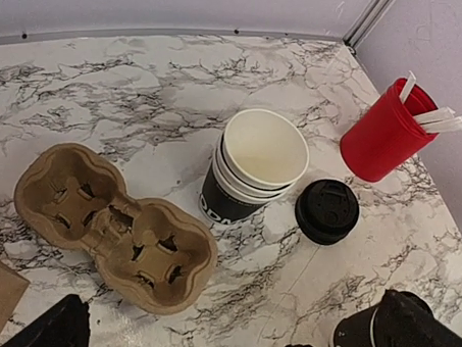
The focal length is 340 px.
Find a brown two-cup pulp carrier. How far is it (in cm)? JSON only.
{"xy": [153, 252], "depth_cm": 34.7}
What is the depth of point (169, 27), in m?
0.625
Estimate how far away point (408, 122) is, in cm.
44.6
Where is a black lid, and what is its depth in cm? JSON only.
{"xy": [327, 204], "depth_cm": 44.9}
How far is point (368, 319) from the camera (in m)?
0.316
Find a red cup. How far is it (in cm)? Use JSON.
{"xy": [387, 136], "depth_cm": 48.3}
